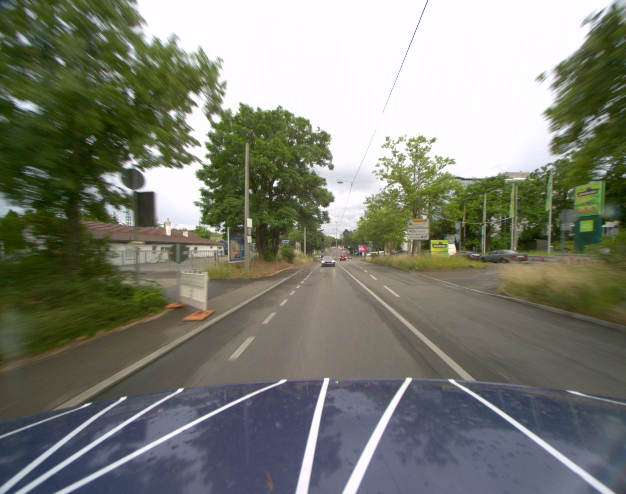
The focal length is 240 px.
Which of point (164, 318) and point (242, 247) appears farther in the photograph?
point (242, 247)

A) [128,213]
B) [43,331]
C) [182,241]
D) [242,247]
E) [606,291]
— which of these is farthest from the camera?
[182,241]

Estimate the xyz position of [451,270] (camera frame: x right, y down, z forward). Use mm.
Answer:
(10703, 1815, 17934)

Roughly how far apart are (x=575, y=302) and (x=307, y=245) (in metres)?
63.7

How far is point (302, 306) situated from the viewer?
25.7 feet

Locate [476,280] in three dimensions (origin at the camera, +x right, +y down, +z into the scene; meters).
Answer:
(9.14, 1.85, 12.94)

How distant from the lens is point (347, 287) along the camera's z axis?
1167cm

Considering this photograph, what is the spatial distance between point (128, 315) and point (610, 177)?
60.9m

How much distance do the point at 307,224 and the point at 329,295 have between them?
13827 millimetres

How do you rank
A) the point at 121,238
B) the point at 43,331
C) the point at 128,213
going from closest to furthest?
the point at 43,331
the point at 128,213
the point at 121,238

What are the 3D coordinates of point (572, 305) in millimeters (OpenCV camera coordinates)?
(6213, 1398, 5363)

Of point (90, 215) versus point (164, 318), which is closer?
point (164, 318)

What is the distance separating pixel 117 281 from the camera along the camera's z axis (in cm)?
791

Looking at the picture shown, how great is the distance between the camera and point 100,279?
7.16 metres

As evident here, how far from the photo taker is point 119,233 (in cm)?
2968

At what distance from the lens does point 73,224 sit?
625 cm

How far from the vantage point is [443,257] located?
2010 cm

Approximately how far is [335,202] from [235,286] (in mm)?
13258

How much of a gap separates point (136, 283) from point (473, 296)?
36.4 ft

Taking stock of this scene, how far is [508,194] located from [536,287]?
127 ft

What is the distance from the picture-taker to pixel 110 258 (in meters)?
8.31

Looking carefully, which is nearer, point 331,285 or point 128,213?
point 128,213

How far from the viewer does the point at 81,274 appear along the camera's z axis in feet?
23.4
